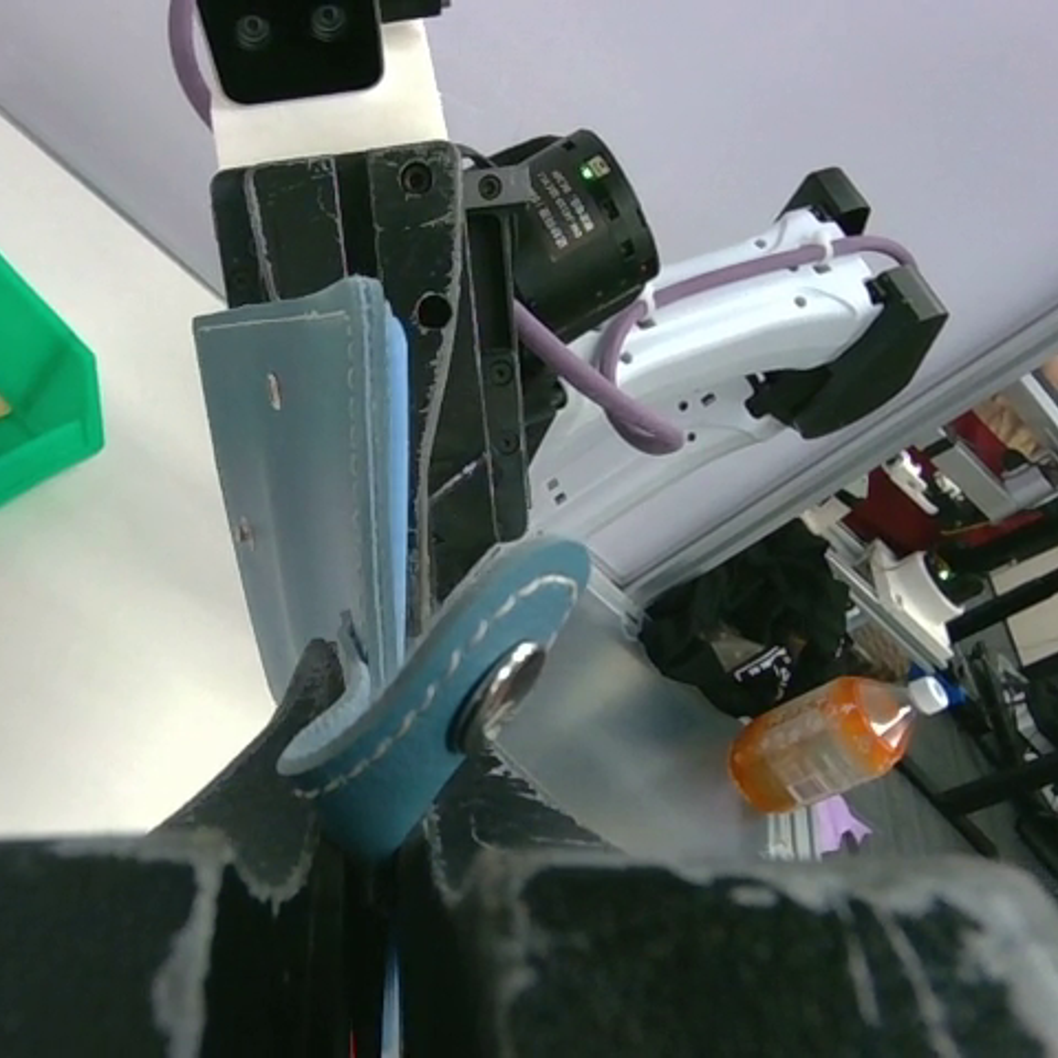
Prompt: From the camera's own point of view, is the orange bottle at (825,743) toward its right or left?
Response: Right.

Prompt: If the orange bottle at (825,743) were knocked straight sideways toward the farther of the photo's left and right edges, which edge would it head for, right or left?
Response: Left.

